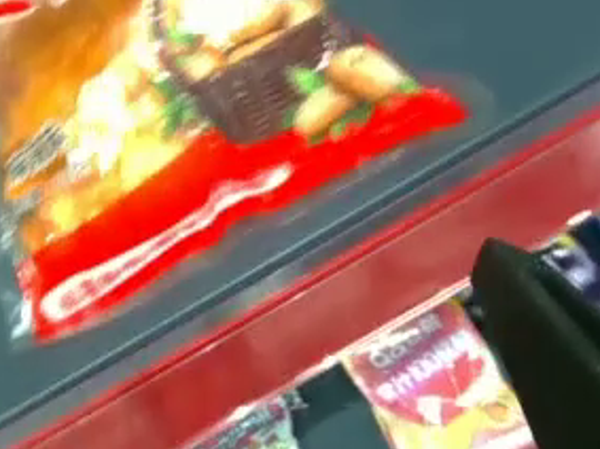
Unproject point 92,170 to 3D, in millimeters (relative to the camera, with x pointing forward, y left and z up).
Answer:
(243, 74, 19)

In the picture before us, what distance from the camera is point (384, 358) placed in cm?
62.5

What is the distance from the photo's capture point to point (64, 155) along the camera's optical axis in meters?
0.244

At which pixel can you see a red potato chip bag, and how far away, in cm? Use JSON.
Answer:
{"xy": [181, 90], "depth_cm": 24.0}

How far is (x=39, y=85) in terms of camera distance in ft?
0.815

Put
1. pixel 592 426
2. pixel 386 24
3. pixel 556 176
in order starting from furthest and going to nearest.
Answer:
pixel 386 24
pixel 556 176
pixel 592 426

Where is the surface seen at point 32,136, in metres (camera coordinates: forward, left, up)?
(0.247, 0.098, 0.033)

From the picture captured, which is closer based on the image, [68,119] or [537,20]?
[68,119]

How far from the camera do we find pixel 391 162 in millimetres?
268

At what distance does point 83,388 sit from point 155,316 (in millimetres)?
37

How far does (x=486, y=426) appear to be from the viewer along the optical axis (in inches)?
23.93

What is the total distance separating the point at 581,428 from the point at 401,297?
16.0 cm

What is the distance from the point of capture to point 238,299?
250mm

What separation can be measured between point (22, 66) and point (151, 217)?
75 millimetres

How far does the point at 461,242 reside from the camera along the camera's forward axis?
266 mm

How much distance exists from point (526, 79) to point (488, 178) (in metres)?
0.043

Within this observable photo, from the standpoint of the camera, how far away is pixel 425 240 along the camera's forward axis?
10.27 inches
